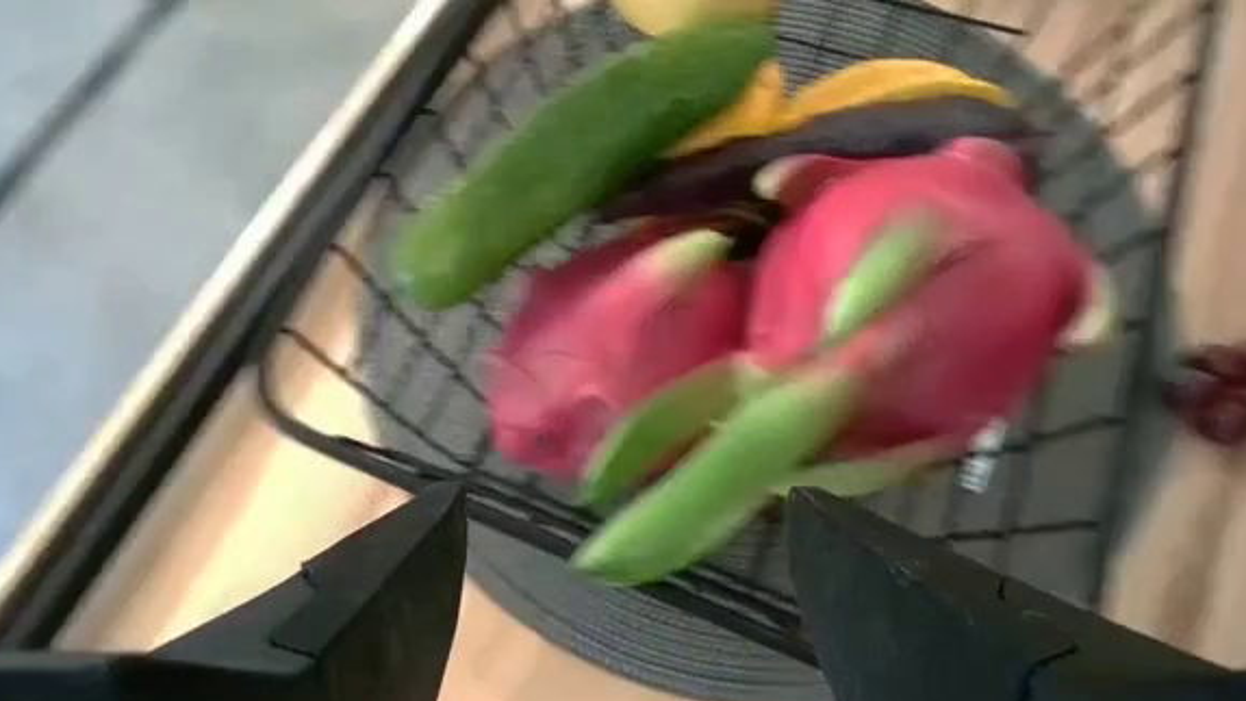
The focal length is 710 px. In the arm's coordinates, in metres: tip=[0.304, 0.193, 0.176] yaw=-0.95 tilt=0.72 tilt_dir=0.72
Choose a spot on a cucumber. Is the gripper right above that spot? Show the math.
Cucumber: at (602, 129)
Going straight down, the gripper lands at: (642, 560)
Offset right in the picture: about -0.007 m
Offset up in the picture: about 0.144 m
Picture right, in the arm's axes = (cos(yaw), sin(yaw)) = (cos(-0.95), sin(-0.95)) = (0.582, -0.813)
Picture up, in the arm's axes = (-sin(yaw), cos(yaw)) = (0.813, 0.582)
Move = offset right * picture right + offset up * picture up = -0.007 * (0.582, -0.813) + 0.144 * (0.813, 0.582) = (0.113, 0.089) m
Goal = tip + move = (0.304, 0.193) + (0.113, 0.089) = (0.417, 0.282) m
Distance to move = sqrt(0.113^2 + 0.089^2) = 0.144 m
Lined up (within 0.02 m)? 0.144 >= 0.02, so no
